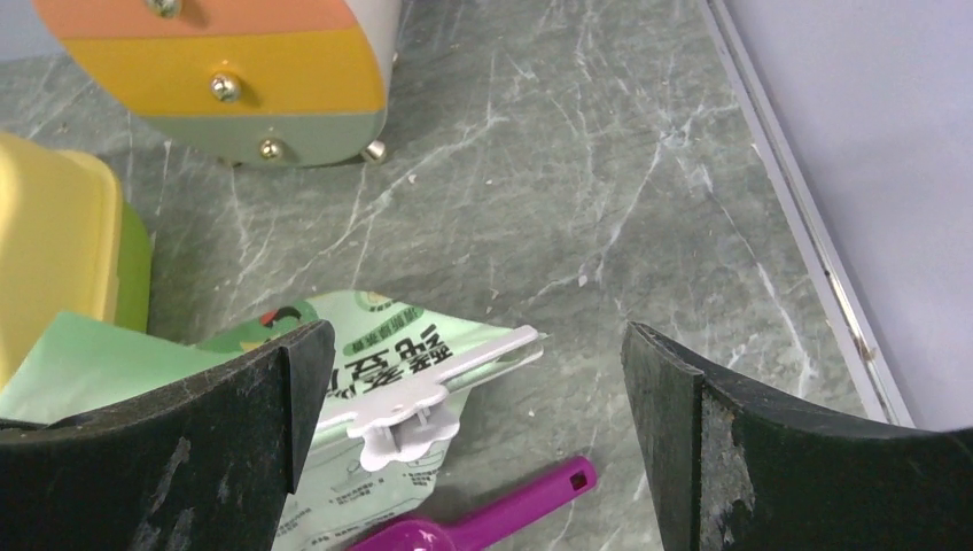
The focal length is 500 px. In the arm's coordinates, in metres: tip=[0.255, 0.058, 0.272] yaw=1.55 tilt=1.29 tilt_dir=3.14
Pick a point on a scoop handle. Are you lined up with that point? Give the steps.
Scoop handle: pixel (539, 495)
Spot straight below the gripper: (509, 436)
Gap right in the picture ≈ 0.022 m
Gap up in the picture ≈ -0.043 m
Picture right, in the arm's axes = (cos(yaw), sin(yaw)) = (cos(1.55), sin(1.55)) = (0.021, 1.000)
Picture up, in the arm's axes = (-sin(yaw), cos(yaw)) = (-1.000, 0.021)
Move = gap right × picture right + gap up × picture up = 0.022 × (0.021, 1.000) + (-0.043) × (-1.000, 0.021) = (0.043, 0.021) m
Goal = tip + move = (0.255, 0.058) + (0.043, 0.021) = (0.298, 0.079) m
Distance to move = √(0.043² + 0.021²) = 0.048 m
Lined up (within 0.02 m)? 0.048 ≥ 0.02, so no
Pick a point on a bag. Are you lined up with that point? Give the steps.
Bag: pixel (345, 471)
Spot straight below the gripper: (509, 436)
Gap right in the picture ≈ -0.094 m
Gap up in the picture ≈ -0.030 m
Picture right, in the arm's axes = (cos(yaw), sin(yaw)) = (cos(1.55), sin(1.55)) = (0.021, 1.000)
Picture up, in the arm's axes = (-sin(yaw), cos(yaw)) = (-1.000, 0.021)
Move = gap right × picture right + gap up × picture up = -0.094 × (0.021, 1.000) + (-0.030) × (-1.000, 0.021) = (0.028, -0.095) m
Goal = tip + move = (0.255, 0.058) + (0.028, -0.095) = (0.283, -0.037) m
Distance to move = √(0.028² + (-0.095)²) = 0.099 m
Lined up (within 0.02 m)? 0.099 ≥ 0.02, so no
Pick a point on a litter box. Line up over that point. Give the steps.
Litter box: pixel (59, 230)
Spot straight below the gripper: (509, 436)
Gap right in the picture ≈ -0.322 m
Gap up in the picture ≈ 0.130 m
Picture right, in the arm's axes = (cos(yaw), sin(yaw)) = (cos(1.55), sin(1.55)) = (0.021, 1.000)
Picture up, in the arm's axes = (-sin(yaw), cos(yaw)) = (-1.000, 0.021)
Move = gap right × picture right + gap up × picture up = -0.322 × (0.021, 1.000) + 0.130 × (-1.000, 0.021) = (-0.137, -0.319) m
Goal = tip + move = (0.255, 0.058) + (-0.137, -0.319) = (0.118, -0.261) m
Distance to move = √((-0.137)² + (-0.319)²) = 0.347 m
Lined up already (within 0.02 m)? 0.347 ≥ 0.02, so no
